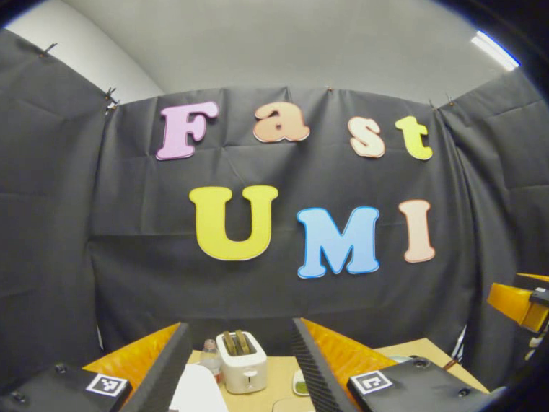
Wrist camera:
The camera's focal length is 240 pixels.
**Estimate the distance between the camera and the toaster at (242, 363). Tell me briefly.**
Approximately 536 millimeters.

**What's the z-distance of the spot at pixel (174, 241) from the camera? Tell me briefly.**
921 millimeters, roughly.

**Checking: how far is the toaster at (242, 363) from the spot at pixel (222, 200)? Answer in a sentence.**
That's roughly 726 millimeters.

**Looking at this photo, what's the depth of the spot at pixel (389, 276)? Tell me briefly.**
935 millimeters or so.

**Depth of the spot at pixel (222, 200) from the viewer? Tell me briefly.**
Close to 970 millimeters.

